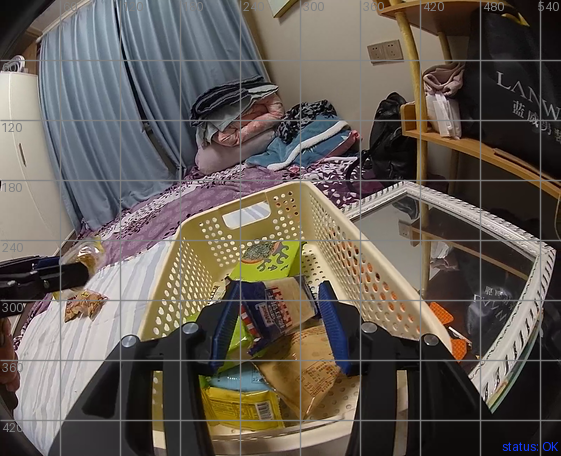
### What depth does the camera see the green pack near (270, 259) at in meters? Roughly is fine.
0.27 meters

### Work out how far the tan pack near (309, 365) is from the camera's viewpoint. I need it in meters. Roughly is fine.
0.13 meters

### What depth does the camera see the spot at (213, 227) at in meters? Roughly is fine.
0.31 meters

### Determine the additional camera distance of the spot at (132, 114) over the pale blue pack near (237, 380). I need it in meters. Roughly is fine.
0.91 meters

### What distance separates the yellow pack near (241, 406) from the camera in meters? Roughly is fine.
0.12 meters

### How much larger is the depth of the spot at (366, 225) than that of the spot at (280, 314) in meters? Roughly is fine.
0.22 meters

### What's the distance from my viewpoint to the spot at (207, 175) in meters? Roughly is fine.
1.30 meters

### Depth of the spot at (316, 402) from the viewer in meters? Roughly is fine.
0.11 meters

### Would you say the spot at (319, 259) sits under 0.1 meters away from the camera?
no

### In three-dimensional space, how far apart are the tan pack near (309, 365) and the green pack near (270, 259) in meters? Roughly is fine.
0.16 meters

